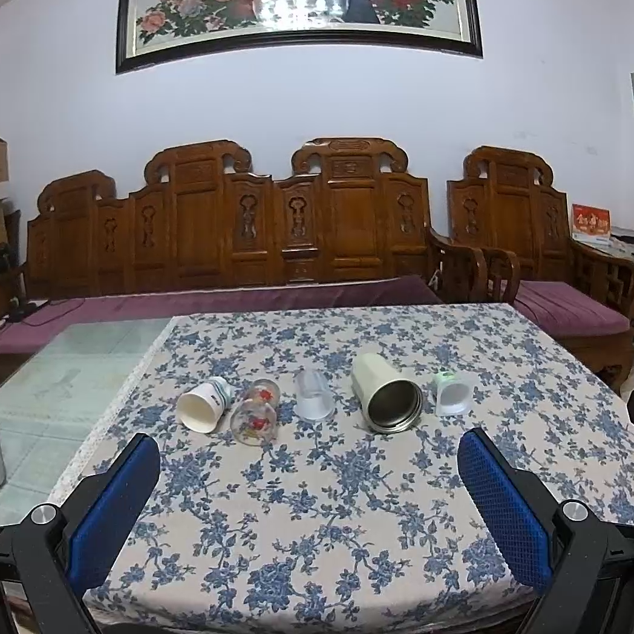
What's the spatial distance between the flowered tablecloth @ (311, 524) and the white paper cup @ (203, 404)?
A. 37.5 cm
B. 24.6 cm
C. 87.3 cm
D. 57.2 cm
B. 24.6 cm
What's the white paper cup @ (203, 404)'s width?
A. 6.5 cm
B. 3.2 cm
A. 6.5 cm
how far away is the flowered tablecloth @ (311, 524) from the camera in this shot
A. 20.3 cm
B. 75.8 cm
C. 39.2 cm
C. 39.2 cm
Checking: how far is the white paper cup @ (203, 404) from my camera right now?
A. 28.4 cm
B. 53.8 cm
B. 53.8 cm
